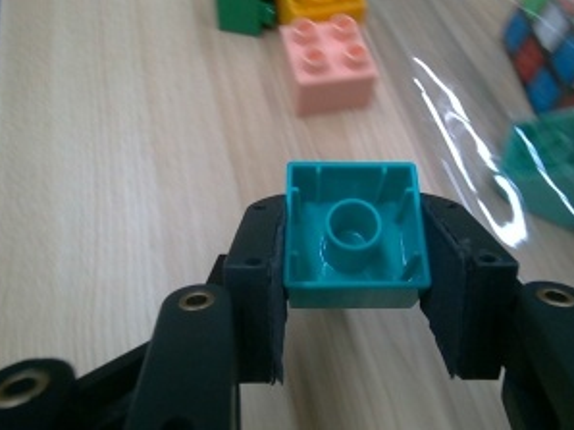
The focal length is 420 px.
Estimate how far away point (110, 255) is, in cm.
13.4
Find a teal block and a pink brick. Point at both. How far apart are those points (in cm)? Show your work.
Teal block: pixel (355, 261), depth ≈ 9.2 cm
Pink brick: pixel (334, 70), depth ≈ 15.7 cm
Offset in the image plane ≈ 6.2 cm
Depth offset = 15.7 - 9.2 = 6.5 cm
Distance = √(offset in the image plane² + depth offset²) = √(6.2² + 6.5²) = 9.0 cm
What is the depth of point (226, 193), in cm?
14.9
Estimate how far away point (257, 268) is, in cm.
7.0
